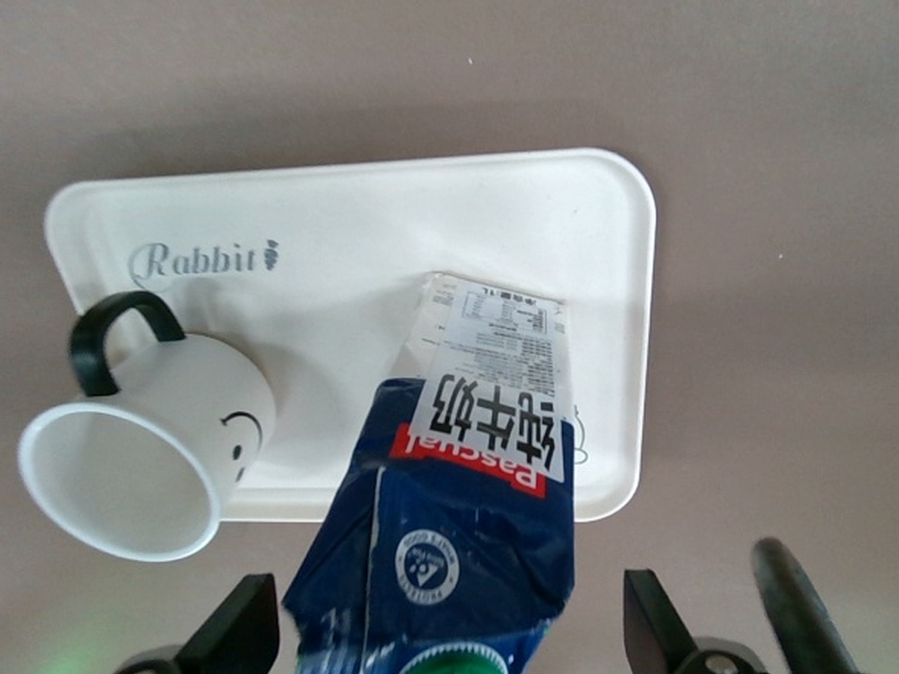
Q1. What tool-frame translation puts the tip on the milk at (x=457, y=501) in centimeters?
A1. 0.2 to the right, 2.3 up, 0.1 back

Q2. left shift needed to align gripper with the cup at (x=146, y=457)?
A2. yep

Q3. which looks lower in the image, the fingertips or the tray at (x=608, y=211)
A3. the fingertips

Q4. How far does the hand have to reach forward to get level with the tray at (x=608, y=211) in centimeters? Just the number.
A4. 12.9

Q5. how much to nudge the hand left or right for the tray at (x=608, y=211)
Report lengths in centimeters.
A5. 6.8 to the right

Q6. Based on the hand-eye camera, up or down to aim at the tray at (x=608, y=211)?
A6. up

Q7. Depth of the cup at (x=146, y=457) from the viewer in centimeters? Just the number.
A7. 31.3

